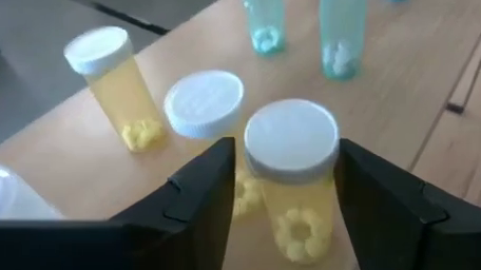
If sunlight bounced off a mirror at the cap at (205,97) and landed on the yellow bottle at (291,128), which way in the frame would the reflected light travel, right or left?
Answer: right
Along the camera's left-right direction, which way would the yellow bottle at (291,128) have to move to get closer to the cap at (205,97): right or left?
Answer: left
